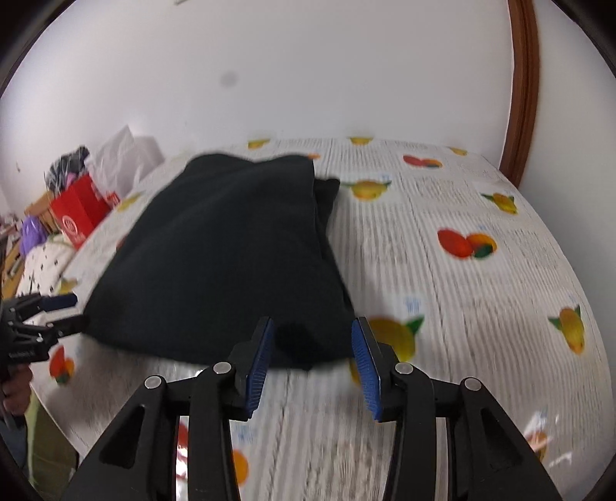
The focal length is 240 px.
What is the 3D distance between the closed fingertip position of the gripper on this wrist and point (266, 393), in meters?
0.059

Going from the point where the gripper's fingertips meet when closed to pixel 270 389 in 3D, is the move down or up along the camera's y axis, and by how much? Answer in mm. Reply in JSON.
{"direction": "down", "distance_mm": 47}

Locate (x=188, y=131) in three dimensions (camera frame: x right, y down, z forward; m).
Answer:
(-0.347, -0.367, 0.524)

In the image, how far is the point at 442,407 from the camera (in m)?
0.061

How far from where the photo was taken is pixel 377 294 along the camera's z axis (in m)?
0.203

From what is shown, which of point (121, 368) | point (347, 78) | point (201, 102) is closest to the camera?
point (121, 368)

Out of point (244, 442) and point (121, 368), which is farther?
point (121, 368)

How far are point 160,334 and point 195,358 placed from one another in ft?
0.120

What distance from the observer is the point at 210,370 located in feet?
0.238

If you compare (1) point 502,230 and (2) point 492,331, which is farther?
(1) point 502,230

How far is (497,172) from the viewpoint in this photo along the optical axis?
0.384 m

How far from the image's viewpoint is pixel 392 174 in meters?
0.358

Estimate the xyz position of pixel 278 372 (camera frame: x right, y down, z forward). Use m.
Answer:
(-0.023, 0.075, 0.148)

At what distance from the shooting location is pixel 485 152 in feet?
1.502

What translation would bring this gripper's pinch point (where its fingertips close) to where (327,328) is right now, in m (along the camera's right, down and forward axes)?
(0.008, 0.005, 0.015)

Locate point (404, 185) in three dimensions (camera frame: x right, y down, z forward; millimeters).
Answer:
(140, -117, 331)

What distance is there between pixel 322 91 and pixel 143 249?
48.8cm

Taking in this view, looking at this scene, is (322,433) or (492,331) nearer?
(322,433)

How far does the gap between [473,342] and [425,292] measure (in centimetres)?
6.7

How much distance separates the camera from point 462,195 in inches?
12.27

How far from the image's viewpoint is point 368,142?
0.476m

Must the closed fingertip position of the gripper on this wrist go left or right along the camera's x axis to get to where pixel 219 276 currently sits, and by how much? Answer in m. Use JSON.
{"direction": "left", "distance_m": 0.073}

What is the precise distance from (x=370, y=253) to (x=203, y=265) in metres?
0.160

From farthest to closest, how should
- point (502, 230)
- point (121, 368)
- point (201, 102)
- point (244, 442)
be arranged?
1. point (201, 102)
2. point (502, 230)
3. point (121, 368)
4. point (244, 442)

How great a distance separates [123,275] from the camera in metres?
0.187

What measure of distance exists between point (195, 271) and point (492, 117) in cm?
69.9

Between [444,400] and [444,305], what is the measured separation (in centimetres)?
14.9
